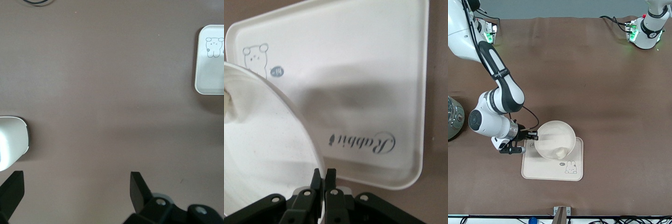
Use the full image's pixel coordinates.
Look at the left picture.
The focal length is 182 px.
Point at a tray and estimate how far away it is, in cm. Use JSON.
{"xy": [212, 70], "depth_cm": 59.5}
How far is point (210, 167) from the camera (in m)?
0.643
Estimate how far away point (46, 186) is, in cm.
64.4
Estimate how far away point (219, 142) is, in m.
0.631
